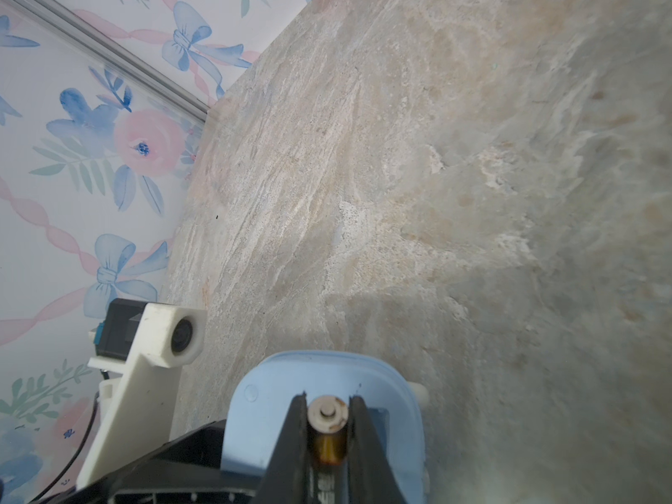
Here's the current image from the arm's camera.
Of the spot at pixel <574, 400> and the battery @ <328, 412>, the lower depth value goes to the battery @ <328, 412>.
